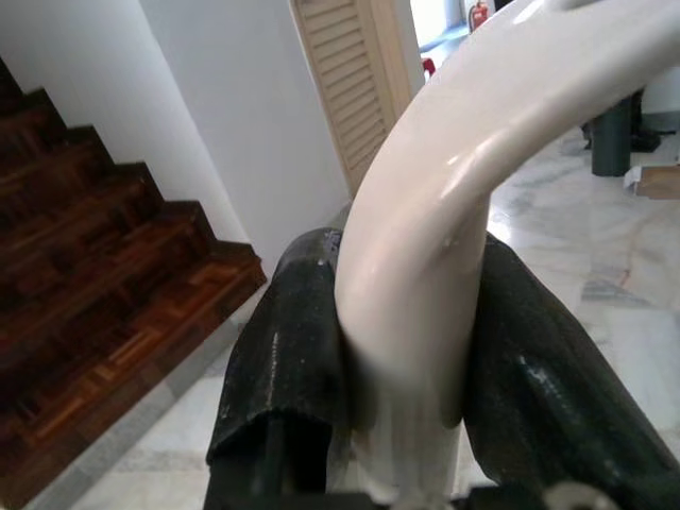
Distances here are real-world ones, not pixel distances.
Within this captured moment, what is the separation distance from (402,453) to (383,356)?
0.02 metres

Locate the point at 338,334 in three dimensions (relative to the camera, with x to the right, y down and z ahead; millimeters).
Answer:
(0, 12, 62)

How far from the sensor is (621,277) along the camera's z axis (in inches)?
44.24

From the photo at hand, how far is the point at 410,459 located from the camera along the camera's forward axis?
7.4 centimetres

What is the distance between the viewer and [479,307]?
0.07 metres

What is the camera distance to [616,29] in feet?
0.20

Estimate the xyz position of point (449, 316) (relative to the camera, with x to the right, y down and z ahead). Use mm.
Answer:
(15, 9, 58)

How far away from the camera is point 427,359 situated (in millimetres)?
61

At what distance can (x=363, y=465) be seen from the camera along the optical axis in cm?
7.3

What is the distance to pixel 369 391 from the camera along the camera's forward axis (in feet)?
0.21

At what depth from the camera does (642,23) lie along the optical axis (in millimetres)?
60

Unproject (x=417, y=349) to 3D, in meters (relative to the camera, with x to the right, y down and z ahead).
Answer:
(0.011, 0.014, 0.060)

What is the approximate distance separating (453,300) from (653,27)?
0.05m

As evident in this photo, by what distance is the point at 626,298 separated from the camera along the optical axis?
107.3cm
